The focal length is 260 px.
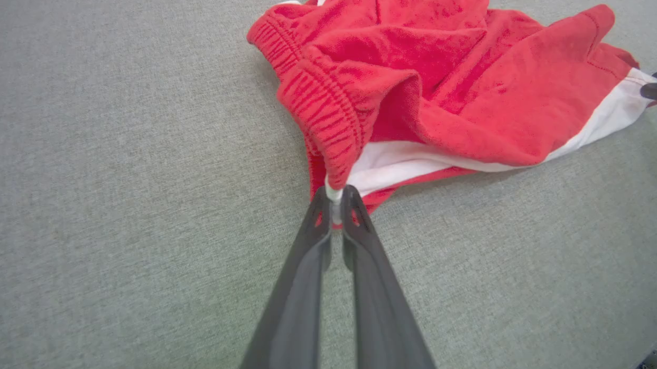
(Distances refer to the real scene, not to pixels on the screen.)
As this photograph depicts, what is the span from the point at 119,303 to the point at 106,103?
0.120 meters

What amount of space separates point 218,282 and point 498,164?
16.4 cm

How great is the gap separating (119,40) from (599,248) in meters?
0.353

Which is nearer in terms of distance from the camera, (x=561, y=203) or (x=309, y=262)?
(x=309, y=262)

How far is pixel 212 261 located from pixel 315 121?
0.088m

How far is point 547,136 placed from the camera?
152 millimetres

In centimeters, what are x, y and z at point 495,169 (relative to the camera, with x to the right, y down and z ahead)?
(10.1, -0.9, 15.5)

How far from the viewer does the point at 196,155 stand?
14.6 cm

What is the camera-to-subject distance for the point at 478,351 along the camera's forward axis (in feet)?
0.423

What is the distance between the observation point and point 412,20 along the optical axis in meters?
0.186

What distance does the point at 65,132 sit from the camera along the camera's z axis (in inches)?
5.74

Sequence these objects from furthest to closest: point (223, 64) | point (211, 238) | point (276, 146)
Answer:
point (223, 64), point (276, 146), point (211, 238)

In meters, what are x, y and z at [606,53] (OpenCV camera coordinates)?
(0.232, -0.110, 0.199)

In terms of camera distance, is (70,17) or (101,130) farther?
(70,17)

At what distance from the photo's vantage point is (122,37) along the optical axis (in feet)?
0.590

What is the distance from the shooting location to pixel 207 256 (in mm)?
129

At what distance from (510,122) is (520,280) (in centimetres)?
9.4

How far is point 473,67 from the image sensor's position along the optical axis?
6.79 inches

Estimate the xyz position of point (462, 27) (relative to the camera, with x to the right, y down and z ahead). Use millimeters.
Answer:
(98, -115, 182)

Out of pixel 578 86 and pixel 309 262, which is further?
pixel 578 86

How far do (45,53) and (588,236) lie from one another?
389mm

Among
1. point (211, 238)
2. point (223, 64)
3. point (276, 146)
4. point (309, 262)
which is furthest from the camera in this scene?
point (223, 64)

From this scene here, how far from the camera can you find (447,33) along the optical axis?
0.522ft
